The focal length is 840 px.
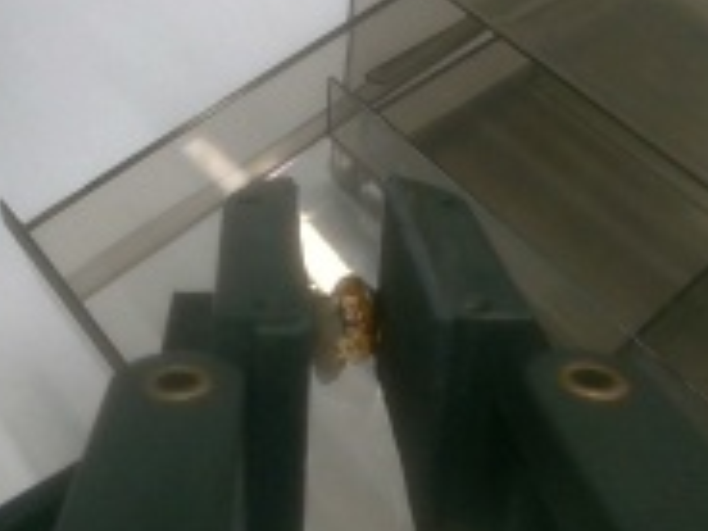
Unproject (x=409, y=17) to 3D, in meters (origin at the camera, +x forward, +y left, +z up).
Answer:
(0.164, -0.011, 0.049)

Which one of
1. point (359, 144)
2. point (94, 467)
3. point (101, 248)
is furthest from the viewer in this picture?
point (359, 144)

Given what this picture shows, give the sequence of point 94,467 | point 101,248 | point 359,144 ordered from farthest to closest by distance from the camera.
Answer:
point 359,144
point 101,248
point 94,467

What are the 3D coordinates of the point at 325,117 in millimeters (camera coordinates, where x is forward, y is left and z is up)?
(176, 7, 32)

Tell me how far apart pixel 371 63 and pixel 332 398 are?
0.072m

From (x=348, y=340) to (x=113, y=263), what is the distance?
69 millimetres

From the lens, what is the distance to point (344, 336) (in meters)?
0.099

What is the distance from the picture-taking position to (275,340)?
7.5 cm

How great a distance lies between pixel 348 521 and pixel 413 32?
0.099 meters

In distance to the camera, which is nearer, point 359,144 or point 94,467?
point 94,467

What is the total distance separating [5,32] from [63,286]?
149mm

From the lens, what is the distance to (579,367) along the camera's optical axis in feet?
0.244

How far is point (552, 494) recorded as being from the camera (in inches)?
2.61

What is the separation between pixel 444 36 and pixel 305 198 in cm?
6.0

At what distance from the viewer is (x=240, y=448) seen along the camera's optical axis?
0.209 feet

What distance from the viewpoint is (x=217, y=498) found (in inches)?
2.27

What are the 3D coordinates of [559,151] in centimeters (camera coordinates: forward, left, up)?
(22.7, -5.4, 3.1)

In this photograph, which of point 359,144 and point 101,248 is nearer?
point 101,248

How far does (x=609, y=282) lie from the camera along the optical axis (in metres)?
0.208

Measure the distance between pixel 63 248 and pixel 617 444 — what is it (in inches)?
3.98

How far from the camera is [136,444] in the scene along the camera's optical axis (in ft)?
0.203

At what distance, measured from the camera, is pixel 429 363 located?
7.9 cm
